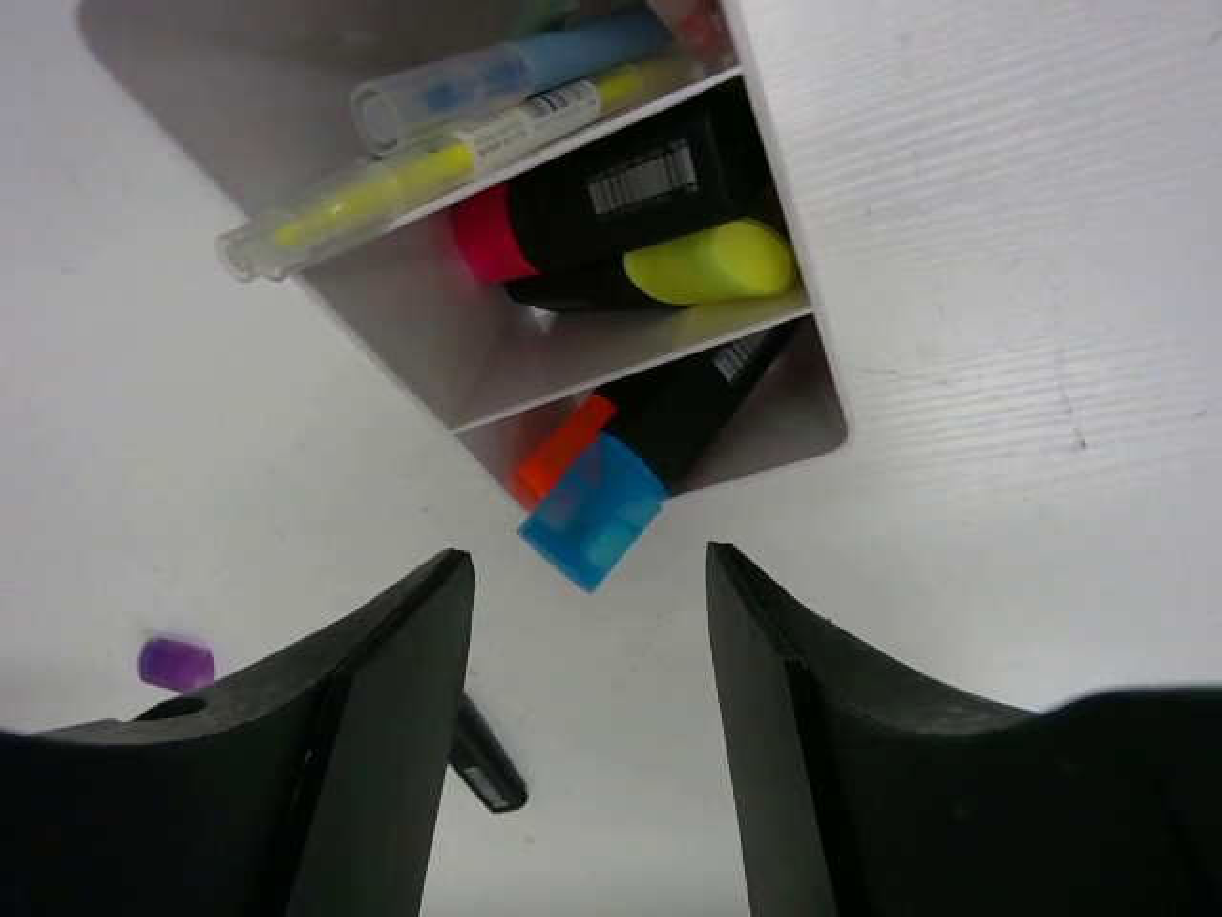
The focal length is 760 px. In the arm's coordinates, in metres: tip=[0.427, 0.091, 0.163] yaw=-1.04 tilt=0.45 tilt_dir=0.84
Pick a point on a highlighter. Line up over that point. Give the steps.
Highlighter: at (621, 478)
Spot straight below the gripper: (622, 453)
Error right in the picture ~ 0.000 m
Error up in the picture ~ -0.004 m
Picture right, in the arm's axes = (cos(yaw), sin(yaw)) = (cos(-1.04), sin(-1.04)) = (0.506, -0.862)
Picture up, in the arm's axes = (-sin(yaw), cos(yaw)) = (0.862, 0.506)
Move = error right * picture right + error up * picture up = 0.000 * (0.506, -0.862) + (-0.004) * (0.862, 0.506) = (-0.003, -0.002) m
New position = tip + move = (0.427, 0.091) + (-0.003, -0.002) = (0.424, 0.089) m
Distance to move = sqrt((-0.003)**2 + (-0.002)**2) = 0.004 m
Lined up to begin with (within 0.02 m)? 0.004 < 0.02, so yes
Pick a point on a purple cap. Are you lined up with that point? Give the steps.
Purple cap: at (180, 667)
Spot straight below the gripper: (622, 453)
Error right in the picture ~ -0.229 m
Error up in the picture ~ -0.163 m
Picture right, in the arm's axes = (cos(yaw), sin(yaw)) = (cos(-1.04), sin(-1.04)) = (0.506, -0.862)
Picture up, in the arm's axes = (-sin(yaw), cos(yaw)) = (0.862, 0.506)
Move = error right * picture right + error up * picture up = -0.229 * (0.506, -0.862) + (-0.163) * (0.862, 0.506) = (-0.256, 0.115) m
New position = tip + move = (0.427, 0.091) + (-0.256, 0.115) = (0.171, 0.206) m
Distance to move = sqrt((-0.256)**2 + 0.115**2) = 0.281 m
Lined up (within 0.02 m)? 0.281 >= 0.02, so no
